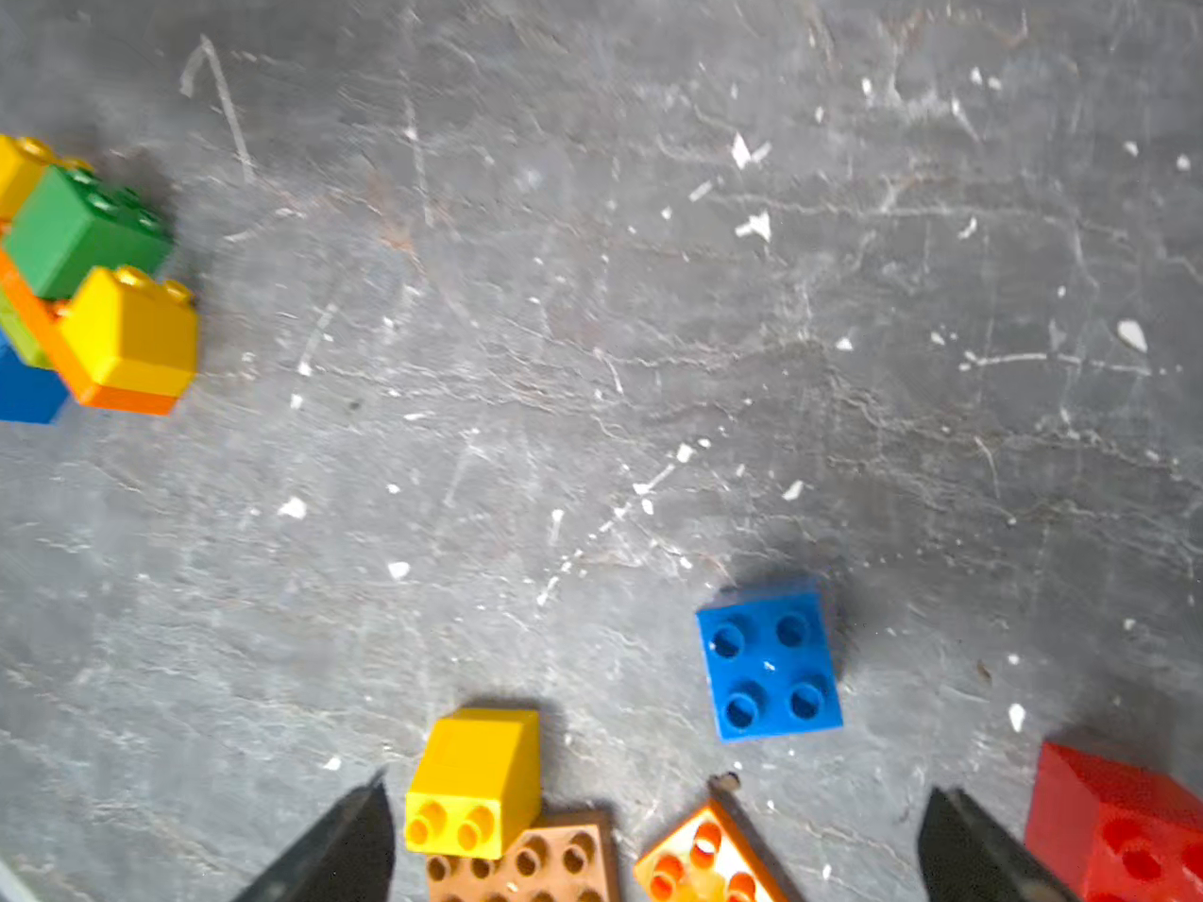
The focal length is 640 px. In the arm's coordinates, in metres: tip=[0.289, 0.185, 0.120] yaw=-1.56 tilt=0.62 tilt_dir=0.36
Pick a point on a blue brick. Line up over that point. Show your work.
Blue brick: at (765, 625)
Spot straight below the gripper: (734, 700)
Offset right in the image ≈ 0.008 m
Offset up in the image ≈ 0.017 m
Image right, in the arm's axes = (cos(yaw), sin(yaw)) = (cos(-1.56), sin(-1.56)) = (0.011, -1.000)
Image up, in the arm's axes = (-sin(yaw), cos(yaw)) = (1.000, 0.011)
Move = offset right × image right + offset up × image up = 0.008 × (0.011, -1.000) + 0.017 × (1.000, 0.011) = (0.017, -0.008) m
New position = tip + move = (0.289, 0.185) + (0.017, -0.008) = (0.306, 0.177) m
Length of the move = √(0.017² + (-0.008)²) = 0.019 m
Already lined up (within 0.02 m)? 0.019 < 0.02, so yes
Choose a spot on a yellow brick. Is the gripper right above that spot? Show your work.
Yellow brick: at (475, 791)
Spot straight below the gripper: (734, 700)
Offset right in the image ≈ -0.079 m
Offset up in the image ≈ -0.032 m
Image right, in the arm's axes = (cos(yaw), sin(yaw)) = (cos(-1.56), sin(-1.56)) = (0.011, -1.000)
Image up, in the arm's axes = (-sin(yaw), cos(yaw)) = (1.000, 0.011)
Move = offset right × image right + offset up × image up = -0.079 × (0.011, -1.000) + (-0.032) × (1.000, 0.011) = (-0.033, 0.079) m
New position = tip + move = (0.289, 0.185) + (-0.033, 0.079) = (0.256, 0.264) m
Length of the move = √((-0.033)² + 0.079²) = 0.086 m
Lined up (within 0.02 m)? 0.086 ≥ 0.02, so no
